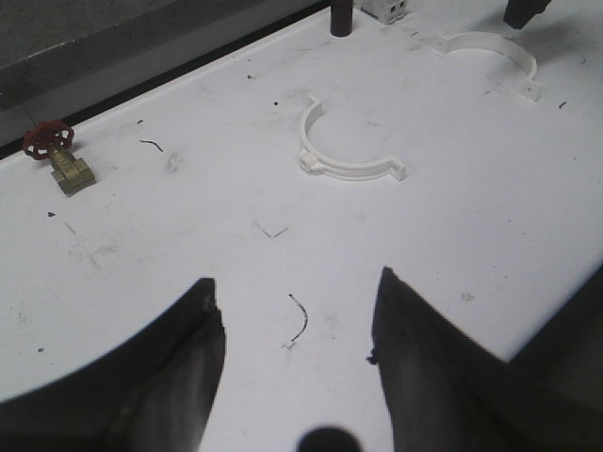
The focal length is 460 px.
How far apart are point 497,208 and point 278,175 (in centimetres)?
21.8

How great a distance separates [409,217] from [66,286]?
0.316 m

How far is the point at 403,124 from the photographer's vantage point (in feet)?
1.719

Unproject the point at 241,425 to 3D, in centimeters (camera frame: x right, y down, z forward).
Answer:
(-4.3, 15.7, 33.2)

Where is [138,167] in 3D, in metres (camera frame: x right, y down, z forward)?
(-0.176, -0.041, 0.496)

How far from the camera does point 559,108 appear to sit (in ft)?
1.741

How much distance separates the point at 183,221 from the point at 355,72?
0.971 ft

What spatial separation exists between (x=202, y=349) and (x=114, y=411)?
3.7cm

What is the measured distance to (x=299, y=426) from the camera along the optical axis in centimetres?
33.0

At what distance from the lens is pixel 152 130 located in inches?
20.90

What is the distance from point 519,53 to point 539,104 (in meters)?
0.092

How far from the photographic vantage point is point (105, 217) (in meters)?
0.455

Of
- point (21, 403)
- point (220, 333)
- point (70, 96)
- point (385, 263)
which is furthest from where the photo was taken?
point (70, 96)

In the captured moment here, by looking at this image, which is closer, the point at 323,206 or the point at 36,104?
the point at 323,206

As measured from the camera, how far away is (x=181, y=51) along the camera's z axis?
58.1 centimetres

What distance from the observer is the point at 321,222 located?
44.2 cm

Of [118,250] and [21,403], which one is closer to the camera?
[21,403]

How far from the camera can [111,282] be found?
0.409 m

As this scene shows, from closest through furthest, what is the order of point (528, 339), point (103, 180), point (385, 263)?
point (528, 339)
point (385, 263)
point (103, 180)

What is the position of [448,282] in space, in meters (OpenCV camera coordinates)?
(0.126, 0.066, 0.397)

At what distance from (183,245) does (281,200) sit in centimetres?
10.4

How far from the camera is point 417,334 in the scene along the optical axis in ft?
0.306
